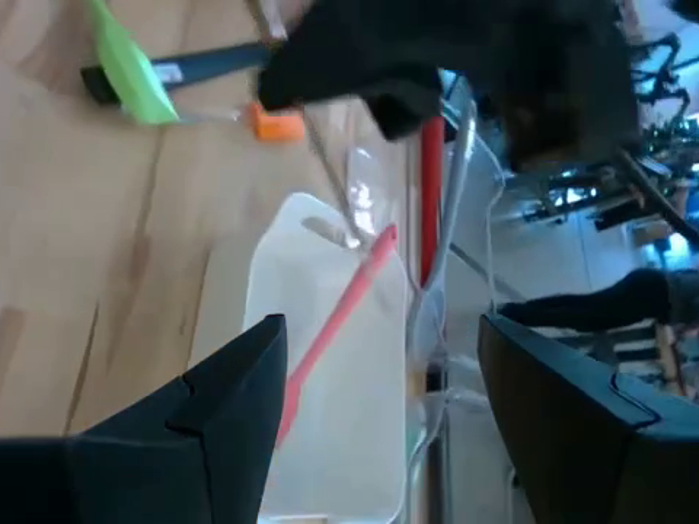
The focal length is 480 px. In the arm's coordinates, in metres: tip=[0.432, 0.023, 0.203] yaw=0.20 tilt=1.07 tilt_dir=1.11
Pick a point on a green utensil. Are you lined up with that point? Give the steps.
Green utensil: pixel (136, 82)
Spot straight below the gripper: (59, 404)
Error right in the image ≈ -0.008 m (measured in the arm's xy plane; from this camera angle, the point appears right of the landing spot)
Error up in the image ≈ 0.192 m
Image right, in the arm's axes = (cos(yaw), sin(yaw)) = (cos(0.20), sin(0.20)) = (0.980, 0.199)
Image up, in the arm's axes = (-sin(yaw), cos(yaw)) = (-0.199, 0.980)
Move = error right × image right + error up × image up = -0.008 × (0.980, 0.199) + 0.192 × (-0.199, 0.980) = (-0.046, 0.187) m
New position = tip + move = (0.432, 0.023) + (-0.046, 0.187) = (0.386, 0.210) m
Distance to move = √((-0.046)² + 0.187²) = 0.193 m
Lined up (within 0.02 m)? 0.193 ≥ 0.02, so no
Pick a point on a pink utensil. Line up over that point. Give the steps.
Pink utensil: pixel (385, 245)
Spot straight below the gripper: (59, 404)
Error right in the image ≈ 0.177 m
Error up in the image ≈ 0.127 m
Image right, in the arm's axes = (cos(yaw), sin(yaw)) = (cos(0.20), sin(0.20)) = (0.980, 0.199)
Image up, in the arm's axes = (-sin(yaw), cos(yaw)) = (-0.199, 0.980)
Move = error right × image right + error up × image up = 0.177 × (0.980, 0.199) + 0.127 × (-0.199, 0.980) = (0.148, 0.160) m
New position = tip + move = (0.432, 0.023) + (0.148, 0.160) = (0.580, 0.183) m
Distance to move = √(0.148² + 0.160²) = 0.218 m
Lined up before moving (within 0.02 m)? 0.218 ≥ 0.02, so no
